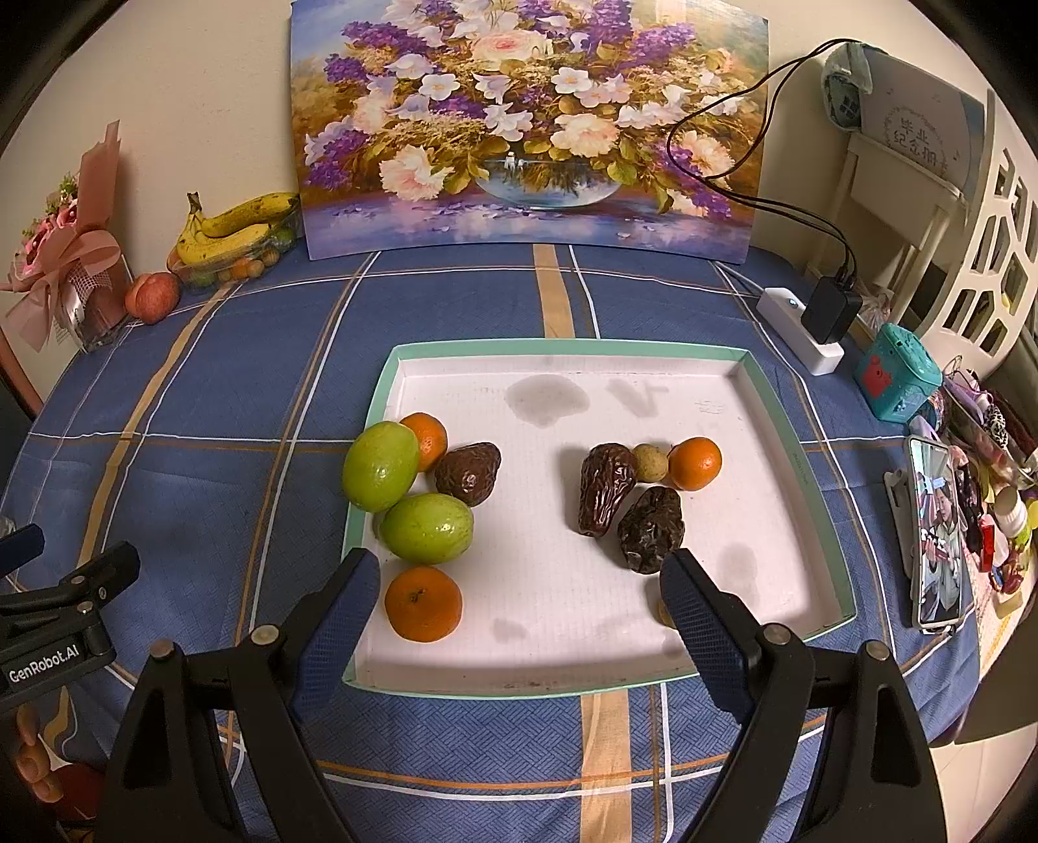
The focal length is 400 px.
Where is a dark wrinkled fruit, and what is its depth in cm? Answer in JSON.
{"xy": [607, 472], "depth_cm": 21.6}
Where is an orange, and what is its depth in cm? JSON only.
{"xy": [423, 598], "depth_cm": 17.2}
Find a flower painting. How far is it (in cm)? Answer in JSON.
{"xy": [445, 121], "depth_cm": 33.0}
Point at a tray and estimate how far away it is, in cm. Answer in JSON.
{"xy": [556, 616], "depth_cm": 19.7}
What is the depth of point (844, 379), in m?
0.319
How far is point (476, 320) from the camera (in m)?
0.335
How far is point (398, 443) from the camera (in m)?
0.201
